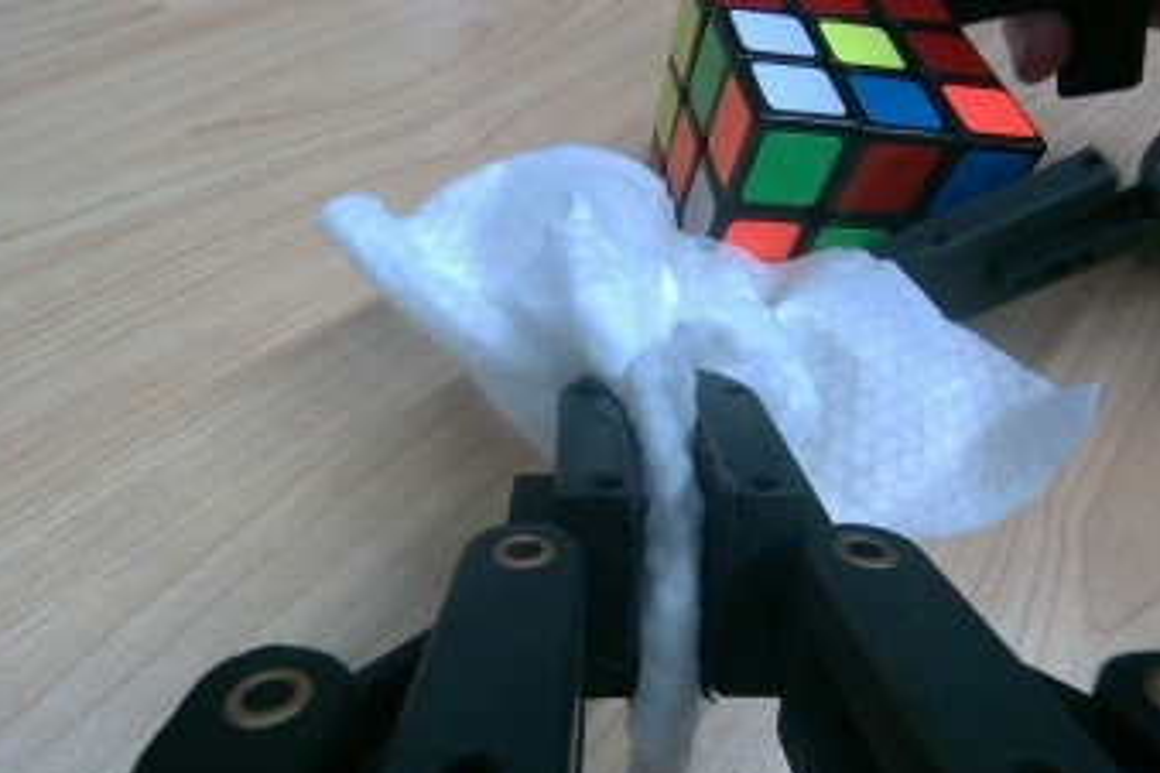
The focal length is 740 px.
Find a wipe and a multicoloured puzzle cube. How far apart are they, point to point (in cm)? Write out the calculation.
Wipe: at (542, 268), depth ≈ 10.1 cm
Multicoloured puzzle cube: at (840, 118), depth ≈ 12.3 cm
Difference across the image ≈ 5.7 cm
Depth difference = 12.3 - 10.1 = 2.2 cm
Distance = sqrt(difference across the image^2 + depth difference^2) = sqrt(5.7^2 + 2.2^2) = 6.1 cm
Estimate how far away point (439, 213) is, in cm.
11.4
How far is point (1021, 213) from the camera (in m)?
0.13
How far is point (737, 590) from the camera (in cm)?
7.7
